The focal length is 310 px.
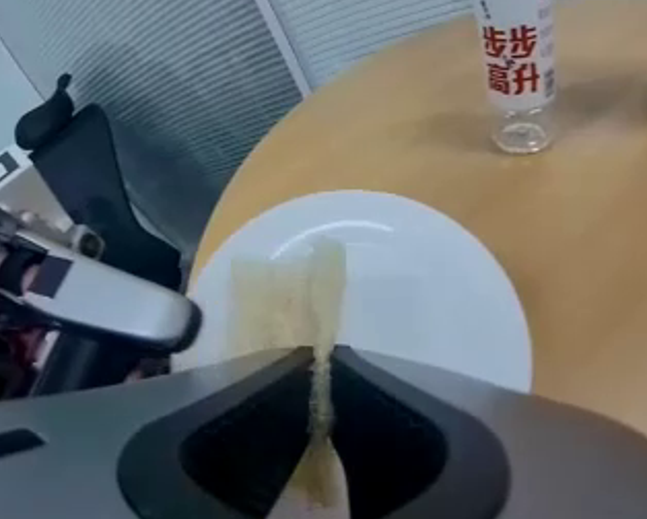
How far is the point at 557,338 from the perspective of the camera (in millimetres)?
164

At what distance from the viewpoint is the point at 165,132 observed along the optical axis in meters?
1.00

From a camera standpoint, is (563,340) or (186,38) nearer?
(563,340)

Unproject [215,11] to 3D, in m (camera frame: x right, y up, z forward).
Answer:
(-0.298, 0.650, 0.641)

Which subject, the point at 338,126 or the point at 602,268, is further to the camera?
the point at 338,126

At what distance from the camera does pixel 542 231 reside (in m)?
0.21

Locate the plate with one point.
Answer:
[444,283]

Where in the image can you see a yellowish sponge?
(285, 295)

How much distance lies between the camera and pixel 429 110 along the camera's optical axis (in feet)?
1.19

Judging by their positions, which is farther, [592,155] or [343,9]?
[343,9]

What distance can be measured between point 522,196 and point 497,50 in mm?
122

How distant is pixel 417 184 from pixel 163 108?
3.261ft

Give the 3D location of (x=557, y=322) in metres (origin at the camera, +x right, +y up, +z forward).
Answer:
(0.143, -0.044, 0.169)

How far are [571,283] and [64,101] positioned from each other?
3.951 ft

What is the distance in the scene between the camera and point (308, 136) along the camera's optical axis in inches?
17.63

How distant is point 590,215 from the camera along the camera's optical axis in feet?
0.63

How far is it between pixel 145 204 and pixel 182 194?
0.26 m

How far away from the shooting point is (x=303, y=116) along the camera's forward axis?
508 mm

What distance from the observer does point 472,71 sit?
37.9 cm
